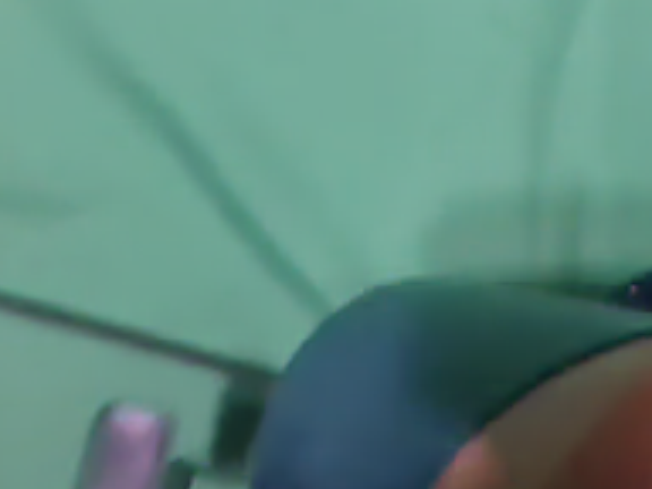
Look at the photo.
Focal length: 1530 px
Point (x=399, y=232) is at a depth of 376 mm.
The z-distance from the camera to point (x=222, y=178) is 377 mm.
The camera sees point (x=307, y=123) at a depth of 374 mm.
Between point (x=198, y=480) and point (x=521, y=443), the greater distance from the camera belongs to point (x=198, y=480).
